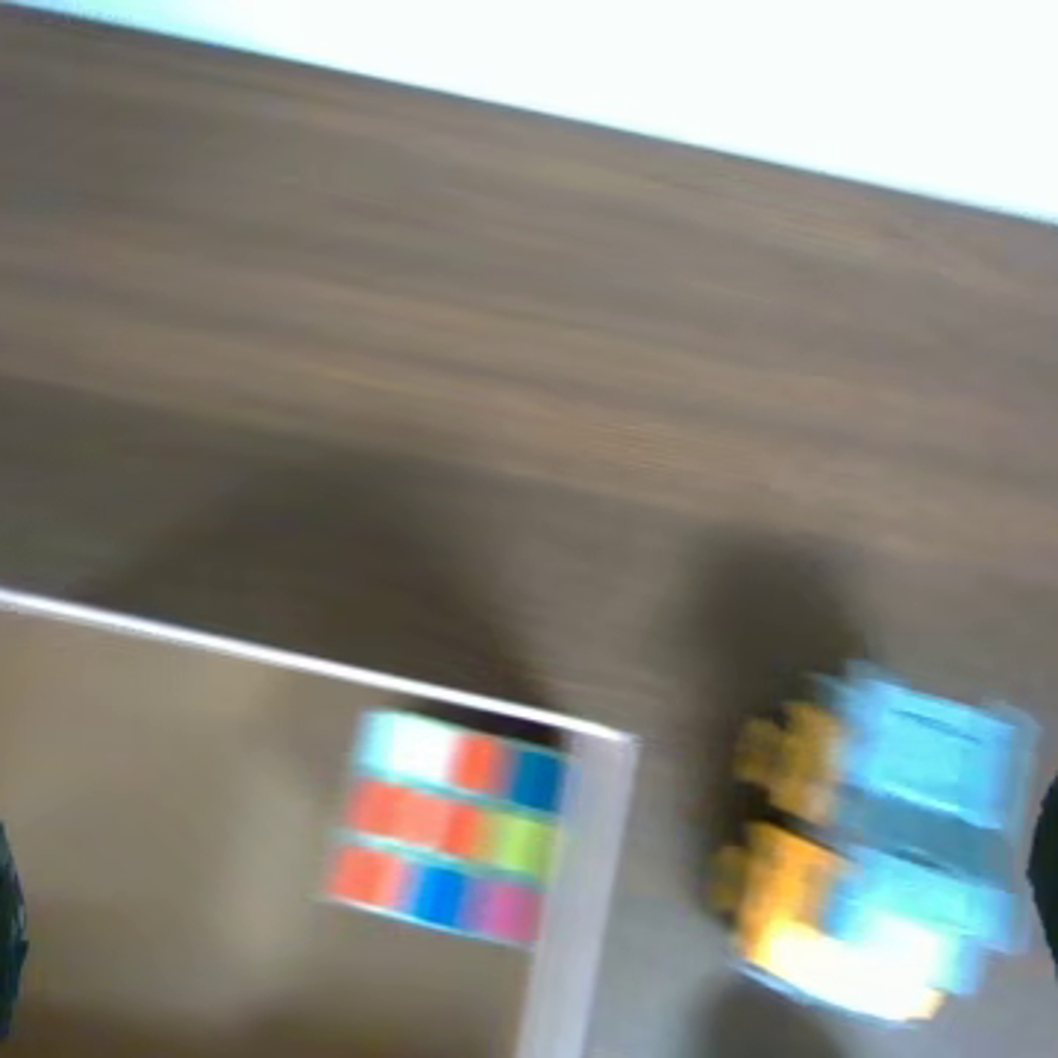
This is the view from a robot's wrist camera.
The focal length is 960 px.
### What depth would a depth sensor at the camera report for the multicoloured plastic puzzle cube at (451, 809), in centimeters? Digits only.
27.2

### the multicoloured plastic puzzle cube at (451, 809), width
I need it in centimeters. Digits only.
5.9

